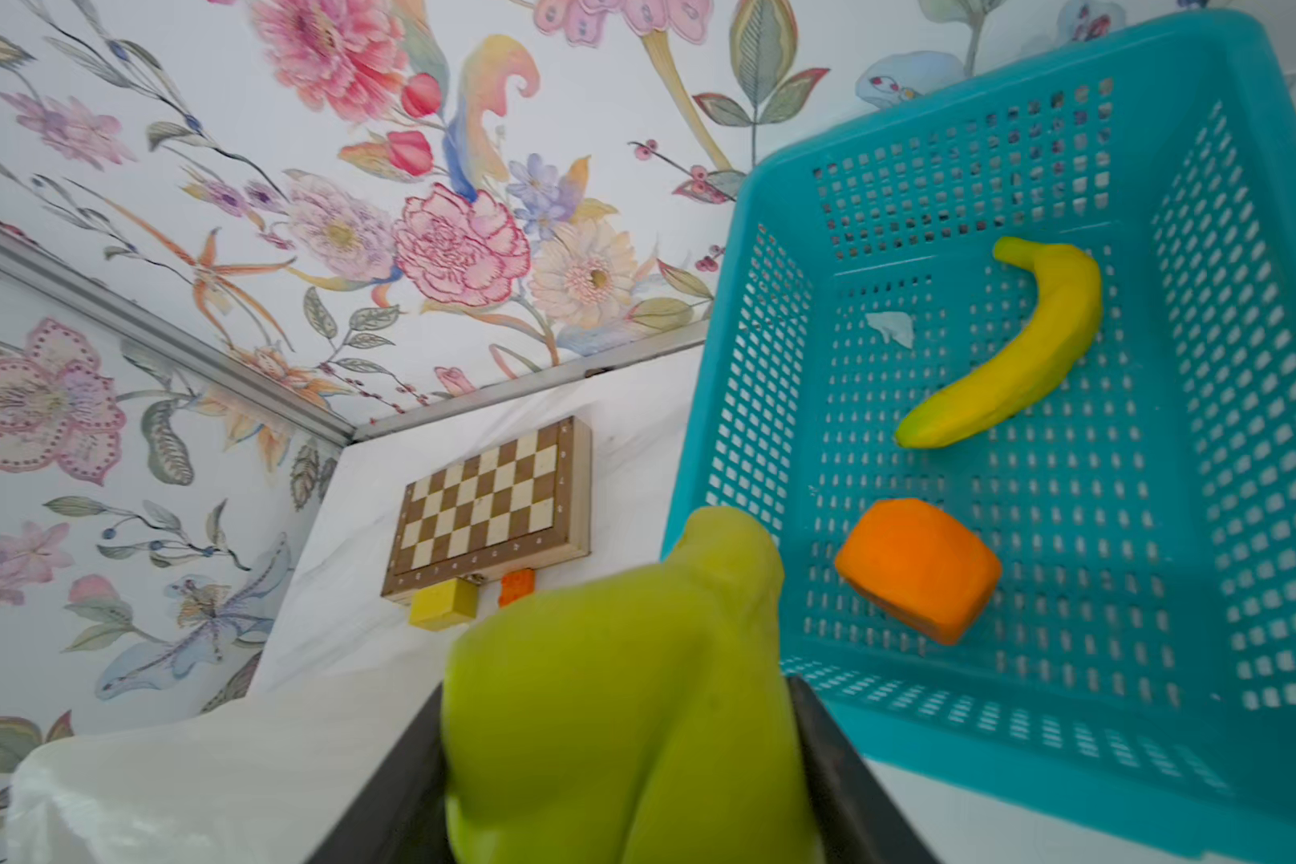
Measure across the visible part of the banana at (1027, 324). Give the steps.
True span ≈ 12.9 cm
Edges: (967, 438), (1070, 244)
Span in the image = √((1070 - 967)² + (438 - 244)²) = 220 px
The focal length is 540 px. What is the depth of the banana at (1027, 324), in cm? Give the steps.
Depth = focal length × true span / span in the image = 540 × 12.9 / 220 = 31.7 cm
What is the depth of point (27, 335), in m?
0.601
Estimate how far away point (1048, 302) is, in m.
0.315
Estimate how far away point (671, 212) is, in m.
0.461
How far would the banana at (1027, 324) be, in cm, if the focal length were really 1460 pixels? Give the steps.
Depth = focal length × true span / span in the image = 1460 × 12.9 / 220 = 85.6 cm
